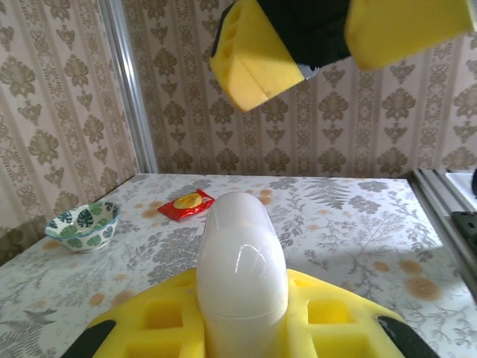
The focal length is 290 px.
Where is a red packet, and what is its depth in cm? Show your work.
Position in the image: (191, 204)
Endpoints: (165, 215), (210, 196)
Span in the image = sqrt((210 - 165)^2 + (215 - 196)^2) = 49 px
True span ≈ 10.3 cm
Depth = focal length * true span / span in the image = 290 * 10.3 / 49 = 61.0 cm
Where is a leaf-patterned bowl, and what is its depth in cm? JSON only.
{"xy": [80, 220], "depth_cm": 54.8}
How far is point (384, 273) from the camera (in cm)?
39.5
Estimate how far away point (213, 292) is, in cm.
6.0
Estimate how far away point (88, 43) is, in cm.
68.0
